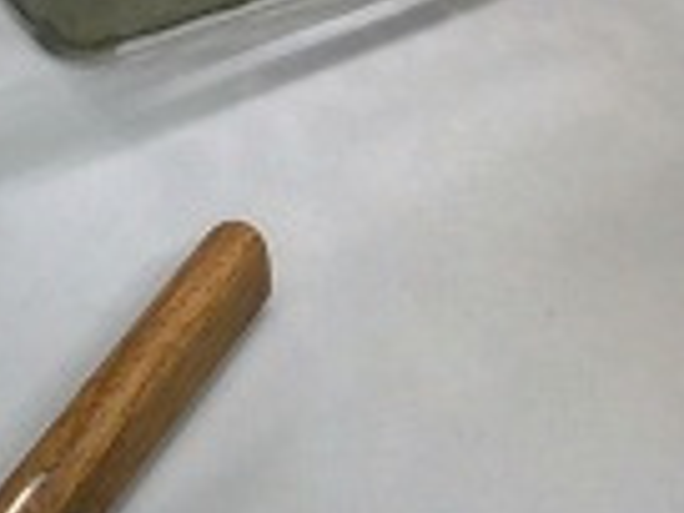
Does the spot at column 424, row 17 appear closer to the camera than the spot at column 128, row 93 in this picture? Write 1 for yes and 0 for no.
0

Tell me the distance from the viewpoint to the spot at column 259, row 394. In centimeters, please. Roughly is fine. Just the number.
19

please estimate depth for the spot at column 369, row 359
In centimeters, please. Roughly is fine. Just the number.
20

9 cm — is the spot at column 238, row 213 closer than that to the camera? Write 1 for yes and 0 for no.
0

